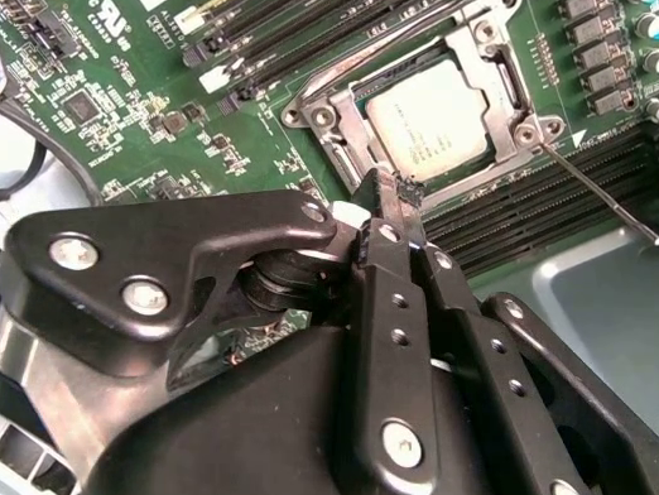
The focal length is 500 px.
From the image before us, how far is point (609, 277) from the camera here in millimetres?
219

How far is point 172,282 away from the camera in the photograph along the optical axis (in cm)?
7.8

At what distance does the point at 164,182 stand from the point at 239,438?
176mm

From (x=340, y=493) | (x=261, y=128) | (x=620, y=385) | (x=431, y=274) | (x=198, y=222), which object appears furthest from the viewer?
(x=261, y=128)

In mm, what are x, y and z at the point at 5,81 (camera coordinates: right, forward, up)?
(-118, 183, 61)

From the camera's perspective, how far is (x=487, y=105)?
0.636ft

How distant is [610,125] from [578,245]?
60 mm

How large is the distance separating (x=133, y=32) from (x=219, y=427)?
0.568 feet

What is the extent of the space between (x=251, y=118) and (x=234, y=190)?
3.5 centimetres

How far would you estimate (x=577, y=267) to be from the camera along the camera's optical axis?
0.233 meters

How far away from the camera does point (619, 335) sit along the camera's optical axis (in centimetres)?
19.5

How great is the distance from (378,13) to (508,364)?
0.467 ft

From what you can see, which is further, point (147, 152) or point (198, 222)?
point (147, 152)

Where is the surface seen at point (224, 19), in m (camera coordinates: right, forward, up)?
(-0.039, 0.181, 0.084)

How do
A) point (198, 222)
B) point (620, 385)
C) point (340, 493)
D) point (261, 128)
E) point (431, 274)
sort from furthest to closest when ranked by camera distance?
1. point (261, 128)
2. point (620, 385)
3. point (431, 274)
4. point (198, 222)
5. point (340, 493)

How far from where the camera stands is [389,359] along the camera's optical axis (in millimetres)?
79

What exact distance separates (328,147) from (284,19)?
52 mm

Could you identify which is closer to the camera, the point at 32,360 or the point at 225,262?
the point at 32,360

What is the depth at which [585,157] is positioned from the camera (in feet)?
0.683

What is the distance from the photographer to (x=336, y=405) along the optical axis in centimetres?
7.5

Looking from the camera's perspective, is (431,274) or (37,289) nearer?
(37,289)

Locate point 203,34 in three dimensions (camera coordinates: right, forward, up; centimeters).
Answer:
(-4.7, 18.5, 8.0)

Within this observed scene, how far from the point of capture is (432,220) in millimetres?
228
